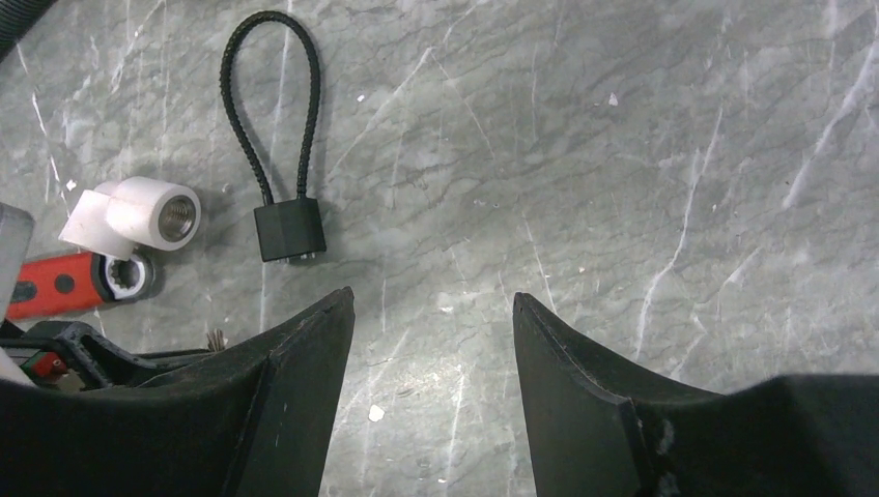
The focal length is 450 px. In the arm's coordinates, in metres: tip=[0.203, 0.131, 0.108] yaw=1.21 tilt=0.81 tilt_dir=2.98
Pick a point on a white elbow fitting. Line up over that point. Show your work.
White elbow fitting: pixel (136, 211)
Going straight down, the gripper lands at: (476, 266)
Gap right in the image ≈ -0.176 m
Gap up in the image ≈ 0.031 m
Image right, in the arm's axes = (cos(yaw), sin(yaw)) = (cos(1.21), sin(1.21)) = (0.353, 0.936)
Image up, in the arm's axes = (-sin(yaw), cos(yaw)) = (-0.936, 0.353)
Move = gap right · image right + gap up · image up = -0.176 · (0.353, 0.936) + 0.031 · (-0.936, 0.353) = (-0.091, -0.154) m
Goal = tip + move = (0.203, 0.131) + (-0.091, -0.154) = (0.112, -0.023) m
Distance to move = √((-0.091)² + (-0.154)²) = 0.179 m
Lined up before moving (within 0.02 m)? 0.179 ≥ 0.02, so no
